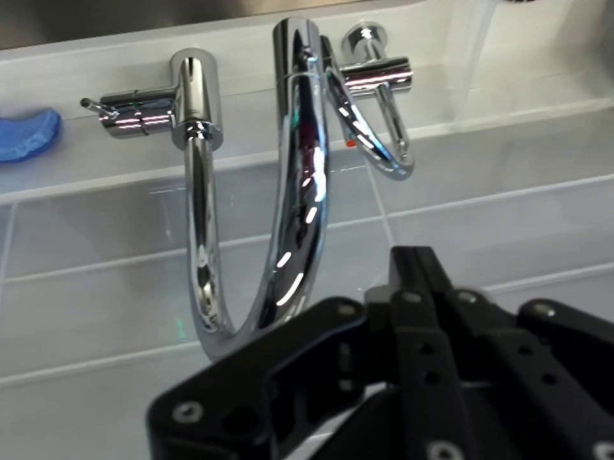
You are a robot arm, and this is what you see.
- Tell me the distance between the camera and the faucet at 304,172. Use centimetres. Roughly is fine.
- 25 centimetres.
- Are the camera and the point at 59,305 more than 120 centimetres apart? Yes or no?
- No.
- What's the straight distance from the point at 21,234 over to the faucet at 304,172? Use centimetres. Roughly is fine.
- 42 centimetres.
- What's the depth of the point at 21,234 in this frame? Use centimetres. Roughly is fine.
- 53 centimetres.
